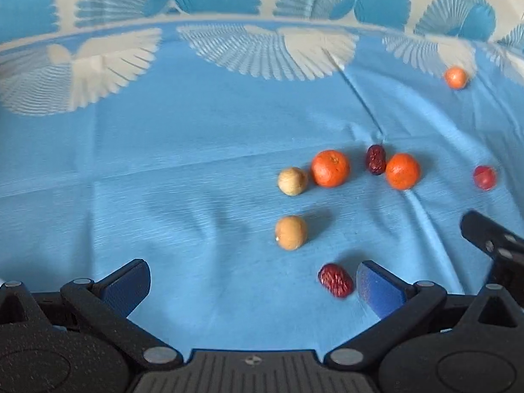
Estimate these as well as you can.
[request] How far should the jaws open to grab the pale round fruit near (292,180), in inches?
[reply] 1.1
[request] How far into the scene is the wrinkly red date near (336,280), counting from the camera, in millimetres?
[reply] 229
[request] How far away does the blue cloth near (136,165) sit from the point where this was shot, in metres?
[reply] 0.286
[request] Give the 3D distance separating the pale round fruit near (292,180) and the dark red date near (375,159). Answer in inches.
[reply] 3.9
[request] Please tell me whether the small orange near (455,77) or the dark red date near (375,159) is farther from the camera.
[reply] small orange
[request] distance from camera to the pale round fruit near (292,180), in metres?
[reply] 0.273
